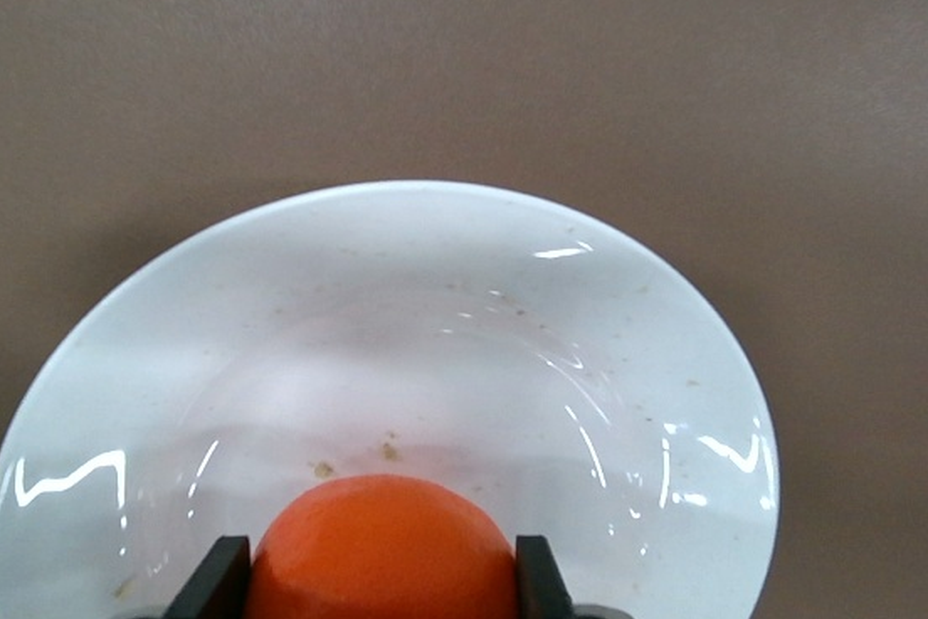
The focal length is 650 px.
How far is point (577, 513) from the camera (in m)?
0.222
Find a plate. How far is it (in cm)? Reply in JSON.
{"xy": [478, 340], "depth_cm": 19.7}
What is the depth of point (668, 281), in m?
0.181
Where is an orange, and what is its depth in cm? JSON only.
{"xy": [380, 606], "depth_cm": 12.7}
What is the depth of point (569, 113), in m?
0.188
